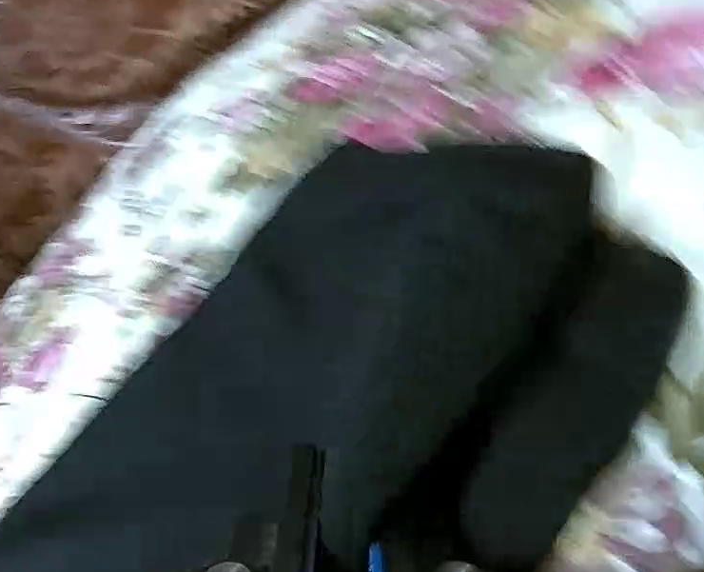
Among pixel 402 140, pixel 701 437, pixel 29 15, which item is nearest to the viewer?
pixel 701 437

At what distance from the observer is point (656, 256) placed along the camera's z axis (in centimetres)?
12.5

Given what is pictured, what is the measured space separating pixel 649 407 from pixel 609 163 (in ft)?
0.263

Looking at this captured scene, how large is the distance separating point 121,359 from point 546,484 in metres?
0.236

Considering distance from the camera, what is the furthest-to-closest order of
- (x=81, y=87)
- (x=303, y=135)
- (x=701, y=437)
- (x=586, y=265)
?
(x=81, y=87), (x=303, y=135), (x=586, y=265), (x=701, y=437)

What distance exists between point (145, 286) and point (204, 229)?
0.049 metres

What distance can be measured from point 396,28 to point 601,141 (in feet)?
0.607

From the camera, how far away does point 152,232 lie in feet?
1.168

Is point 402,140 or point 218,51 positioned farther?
point 218,51

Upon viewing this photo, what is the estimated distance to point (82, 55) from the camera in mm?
474

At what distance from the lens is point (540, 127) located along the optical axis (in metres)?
0.189

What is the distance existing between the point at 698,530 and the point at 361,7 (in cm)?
36.6

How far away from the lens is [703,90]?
5.96 inches

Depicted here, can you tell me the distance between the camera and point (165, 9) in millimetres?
449

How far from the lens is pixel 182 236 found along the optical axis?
32.1cm

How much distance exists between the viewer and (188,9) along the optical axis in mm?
455

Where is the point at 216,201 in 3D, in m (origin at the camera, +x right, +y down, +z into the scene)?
(-0.076, -0.048, 0.318)

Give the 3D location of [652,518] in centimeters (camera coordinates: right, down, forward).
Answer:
(6.0, 4.6, 9.9)

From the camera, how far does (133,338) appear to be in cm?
28.8

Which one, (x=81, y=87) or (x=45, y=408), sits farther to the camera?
(x=81, y=87)

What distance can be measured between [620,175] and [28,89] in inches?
21.30

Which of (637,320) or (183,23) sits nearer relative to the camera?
(637,320)

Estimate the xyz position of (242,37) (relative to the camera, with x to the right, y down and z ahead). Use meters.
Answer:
(-0.101, -0.231, 0.501)
